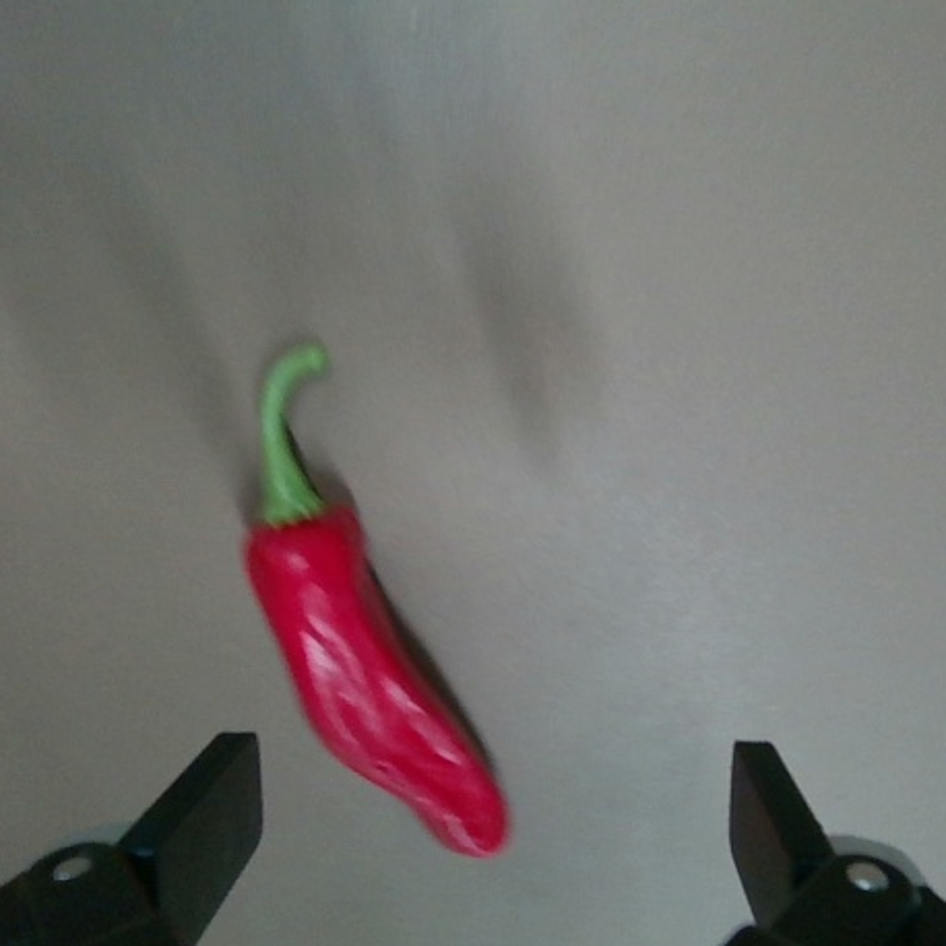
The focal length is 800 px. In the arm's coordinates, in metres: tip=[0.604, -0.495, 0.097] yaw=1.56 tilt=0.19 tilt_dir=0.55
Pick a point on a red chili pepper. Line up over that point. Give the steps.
Red chili pepper: pixel (372, 711)
Where the gripper would land: (484, 602)
Gap right in the image: about -0.033 m
Gap up in the image: about -0.016 m
Image right, in the arm's axes = (cos(yaw), sin(yaw)) = (cos(1.56), sin(1.56)) = (0.011, 1.000)
Image up, in the arm's axes = (-sin(yaw), cos(yaw)) = (-1.000, 0.011)
Move = gap right * image right + gap up * image up = -0.033 * (0.011, 1.000) + (-0.016) * (-1.000, 0.011) = (0.016, -0.033) m
Goal = tip + move = (0.604, -0.495) + (0.016, -0.033) = (0.620, -0.528) m
Length of the move = sqrt(0.016^2 + (-0.033)^2) = 0.037 m
Lined up to begin with (within 0.02 m)? 0.037 >= 0.02, so no
